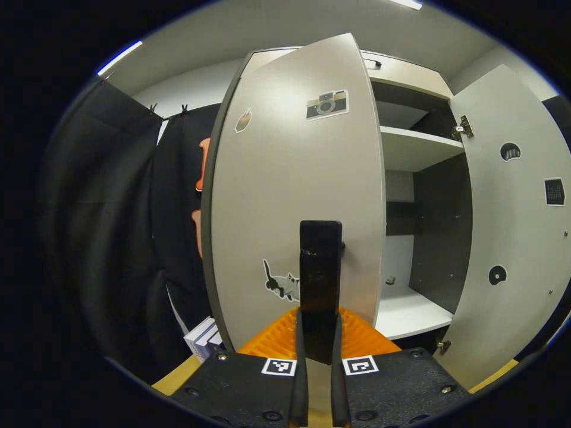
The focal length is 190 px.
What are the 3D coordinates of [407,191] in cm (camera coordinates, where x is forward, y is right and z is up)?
(51.1, 38.5, 8.6)

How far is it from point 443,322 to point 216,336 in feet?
1.861

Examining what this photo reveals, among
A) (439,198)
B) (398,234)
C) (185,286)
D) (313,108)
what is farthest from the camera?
(185,286)

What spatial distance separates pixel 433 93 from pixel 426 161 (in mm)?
213

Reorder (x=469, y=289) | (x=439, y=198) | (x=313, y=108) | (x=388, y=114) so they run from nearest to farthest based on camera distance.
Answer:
(x=313, y=108) < (x=469, y=289) < (x=439, y=198) < (x=388, y=114)

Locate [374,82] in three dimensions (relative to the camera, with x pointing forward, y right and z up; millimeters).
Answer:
(284, 173, 327)

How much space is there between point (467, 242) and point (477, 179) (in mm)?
154

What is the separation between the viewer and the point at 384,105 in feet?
1.223

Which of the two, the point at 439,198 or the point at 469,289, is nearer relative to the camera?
the point at 469,289

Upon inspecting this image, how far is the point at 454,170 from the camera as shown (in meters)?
0.295

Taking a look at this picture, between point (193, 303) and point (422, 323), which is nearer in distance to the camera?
point (422, 323)

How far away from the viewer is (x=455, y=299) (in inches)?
10.16

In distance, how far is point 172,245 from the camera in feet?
2.830

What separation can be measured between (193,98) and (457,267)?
5.076ft

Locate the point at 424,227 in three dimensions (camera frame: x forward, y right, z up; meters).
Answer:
(0.444, 0.402, -0.046)

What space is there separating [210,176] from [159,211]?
79.1 centimetres

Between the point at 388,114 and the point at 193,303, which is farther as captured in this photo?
the point at 193,303

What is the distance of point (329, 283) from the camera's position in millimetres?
113

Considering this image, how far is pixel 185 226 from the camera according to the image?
2.867 ft

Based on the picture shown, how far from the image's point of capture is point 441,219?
36.3cm

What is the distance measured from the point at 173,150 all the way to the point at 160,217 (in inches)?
16.24

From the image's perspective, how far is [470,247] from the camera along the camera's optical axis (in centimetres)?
24.4

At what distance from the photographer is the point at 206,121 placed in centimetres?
86.8
